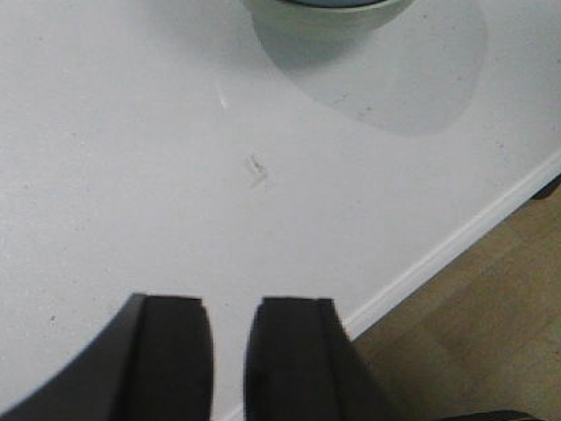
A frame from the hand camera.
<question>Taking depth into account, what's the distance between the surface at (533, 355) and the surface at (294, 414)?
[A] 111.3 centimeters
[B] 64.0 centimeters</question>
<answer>A</answer>
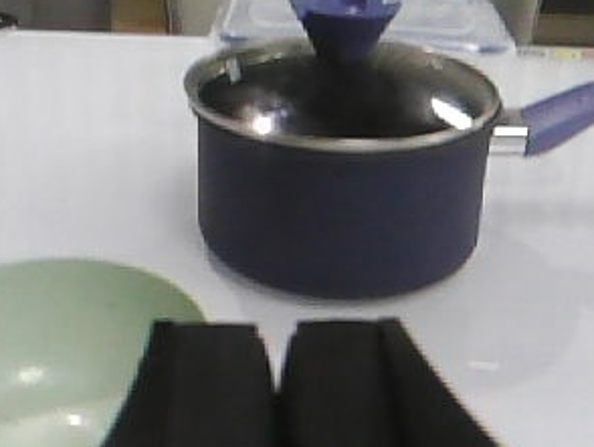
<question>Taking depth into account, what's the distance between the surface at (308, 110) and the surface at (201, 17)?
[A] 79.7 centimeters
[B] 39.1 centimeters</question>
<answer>A</answer>
